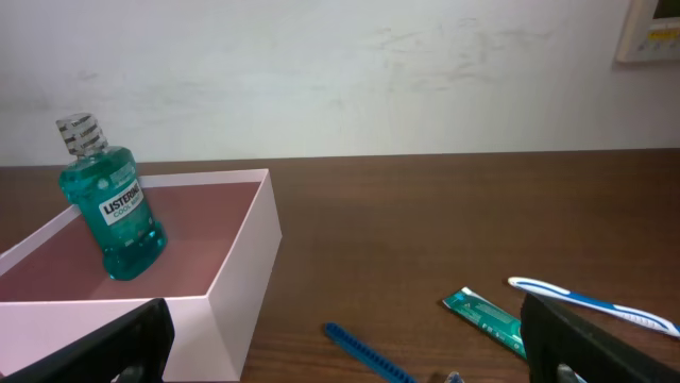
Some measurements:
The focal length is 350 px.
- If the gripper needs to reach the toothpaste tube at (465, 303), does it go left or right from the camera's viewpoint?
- right
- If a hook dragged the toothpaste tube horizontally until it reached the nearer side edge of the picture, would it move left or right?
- right
